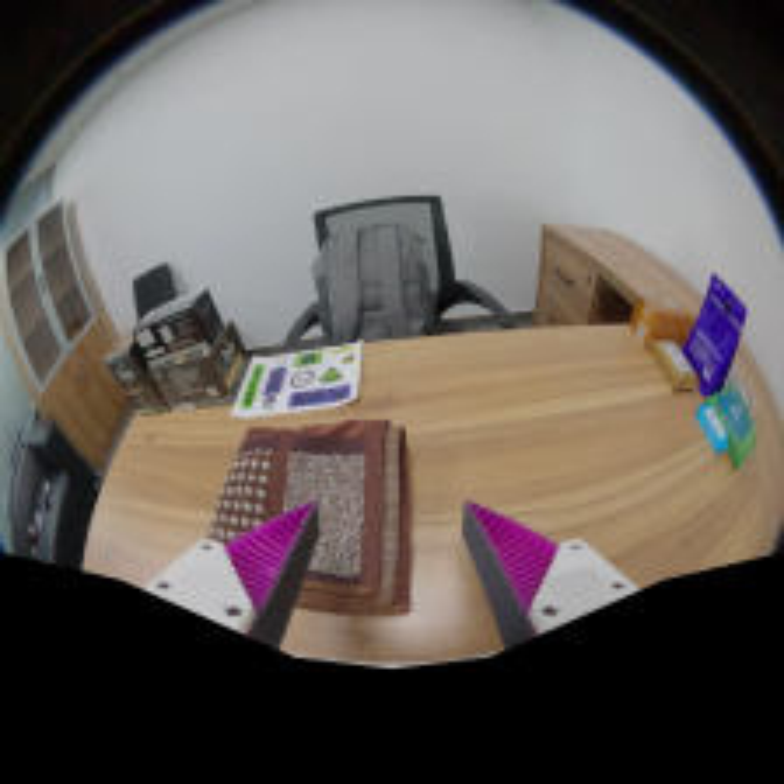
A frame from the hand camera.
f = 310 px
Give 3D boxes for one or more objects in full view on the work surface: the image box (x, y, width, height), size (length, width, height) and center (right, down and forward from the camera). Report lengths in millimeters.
1. brown folded cloth: [298, 427, 112, 189], [187, 82, 44], [-4, 123, 242] mm
2. brown folded cloth: [206, 420, 182, 175], [158, 156, 56], [-82, 106, 264] mm

